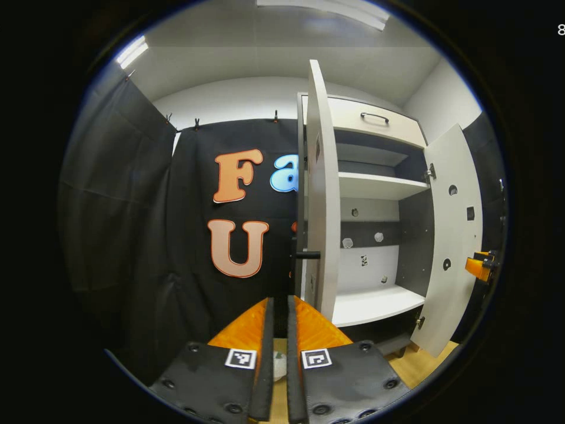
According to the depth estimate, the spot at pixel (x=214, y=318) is 65.8 centimeters from the camera.
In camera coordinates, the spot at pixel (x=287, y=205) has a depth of 65.4 centimeters.
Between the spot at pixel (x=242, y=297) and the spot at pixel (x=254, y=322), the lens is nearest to the spot at pixel (x=254, y=322).
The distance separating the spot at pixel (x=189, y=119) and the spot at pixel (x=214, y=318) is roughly 121.8 centimeters.
